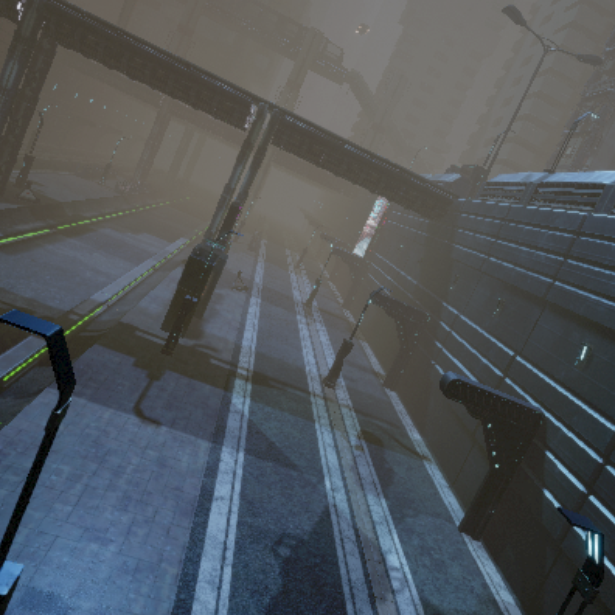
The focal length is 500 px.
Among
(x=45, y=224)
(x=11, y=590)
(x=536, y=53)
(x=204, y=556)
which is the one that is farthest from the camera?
(x=536, y=53)

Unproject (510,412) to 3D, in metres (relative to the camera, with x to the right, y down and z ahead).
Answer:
(6.61, 3.34, 15.92)

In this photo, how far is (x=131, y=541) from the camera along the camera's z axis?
11.3m

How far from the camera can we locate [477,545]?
55.0 feet

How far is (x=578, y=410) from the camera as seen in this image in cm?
1475

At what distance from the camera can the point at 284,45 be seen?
71.3 meters

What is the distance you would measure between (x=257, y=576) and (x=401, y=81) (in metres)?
73.5

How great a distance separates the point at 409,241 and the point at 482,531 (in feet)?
79.2

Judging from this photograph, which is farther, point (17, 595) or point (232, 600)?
point (232, 600)

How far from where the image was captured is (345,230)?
64324 mm

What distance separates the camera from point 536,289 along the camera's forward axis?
19.0 m

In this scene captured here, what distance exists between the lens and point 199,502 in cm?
1327

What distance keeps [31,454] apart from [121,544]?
130 inches

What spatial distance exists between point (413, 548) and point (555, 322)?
914 centimetres

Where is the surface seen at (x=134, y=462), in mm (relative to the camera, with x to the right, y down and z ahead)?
(-4453, 3967, 13713)

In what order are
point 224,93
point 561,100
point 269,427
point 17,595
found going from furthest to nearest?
1. point 561,100
2. point 224,93
3. point 269,427
4. point 17,595

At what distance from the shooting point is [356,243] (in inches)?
2139

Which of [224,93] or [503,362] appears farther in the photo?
[224,93]

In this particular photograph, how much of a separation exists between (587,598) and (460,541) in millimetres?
10145

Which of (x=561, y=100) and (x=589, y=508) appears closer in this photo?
(x=589, y=508)

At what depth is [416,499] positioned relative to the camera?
18047mm

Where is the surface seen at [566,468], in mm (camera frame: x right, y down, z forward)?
(7746, 4733, 14645)

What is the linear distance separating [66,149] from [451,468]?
222ft
